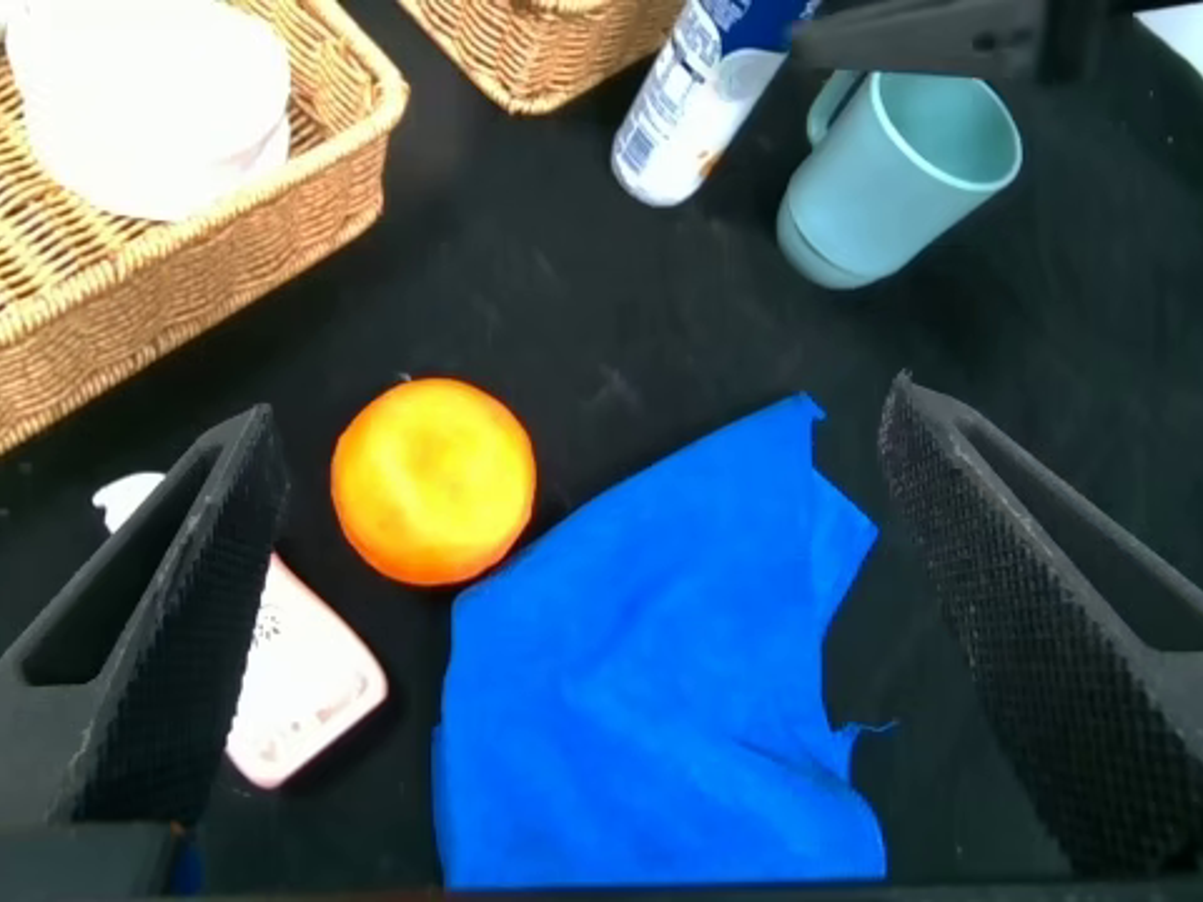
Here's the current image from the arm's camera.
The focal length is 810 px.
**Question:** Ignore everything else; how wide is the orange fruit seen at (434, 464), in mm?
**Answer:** 72 mm

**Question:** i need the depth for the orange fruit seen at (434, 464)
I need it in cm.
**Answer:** 27.6 cm

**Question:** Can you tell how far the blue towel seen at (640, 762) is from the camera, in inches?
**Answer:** 10.8 in

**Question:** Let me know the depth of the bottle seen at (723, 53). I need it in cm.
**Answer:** 33.9 cm

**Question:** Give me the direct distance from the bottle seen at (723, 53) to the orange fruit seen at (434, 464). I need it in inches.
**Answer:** 8.5 in

